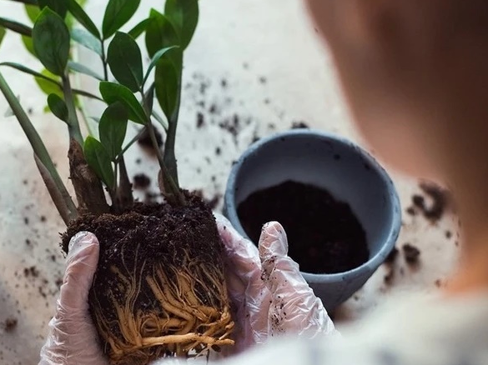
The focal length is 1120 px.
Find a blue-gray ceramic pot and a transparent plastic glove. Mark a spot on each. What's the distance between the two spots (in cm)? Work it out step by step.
Blue-gray ceramic pot: at (331, 177), depth: about 97.1 cm
Transparent plastic glove: at (81, 337), depth: about 80.7 cm
Gap in the image plane: about 23.7 cm
Depth gap = 97.1 - 80.7 = 16.4 cm
Straight-line distance = sqrt(gap in the image plane^2 + depth gap^2) = sqrt(23.7^2 + 16.4^2) = 28.8 cm
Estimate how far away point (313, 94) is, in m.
1.081
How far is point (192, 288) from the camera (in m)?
0.796
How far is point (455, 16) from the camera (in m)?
0.493
